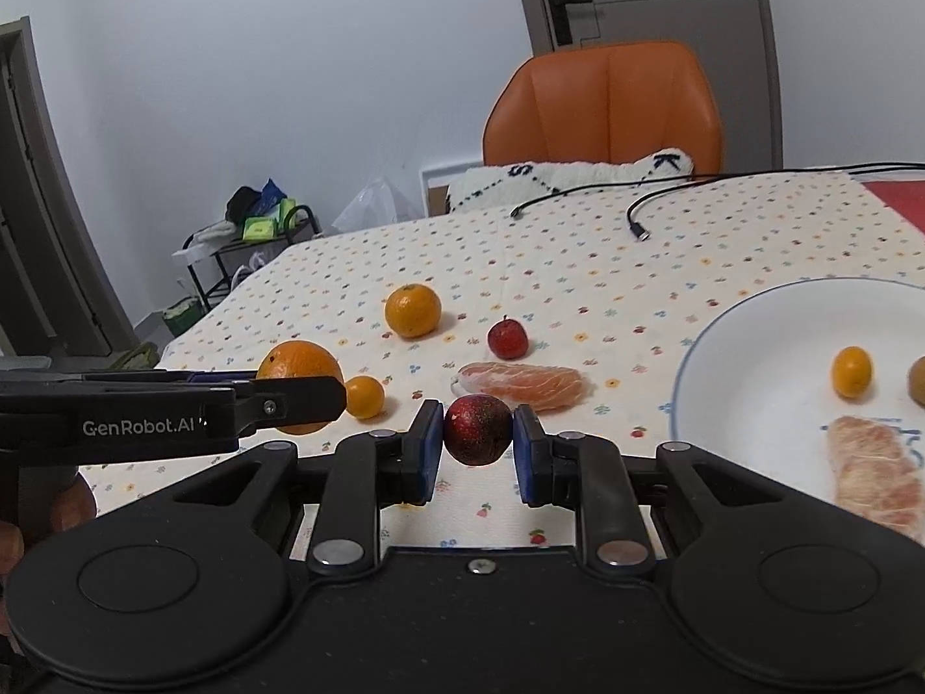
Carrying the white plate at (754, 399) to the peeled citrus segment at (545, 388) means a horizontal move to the left in the frame.
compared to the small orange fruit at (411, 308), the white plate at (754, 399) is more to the right in this shot.
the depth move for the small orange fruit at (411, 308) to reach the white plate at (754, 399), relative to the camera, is closer
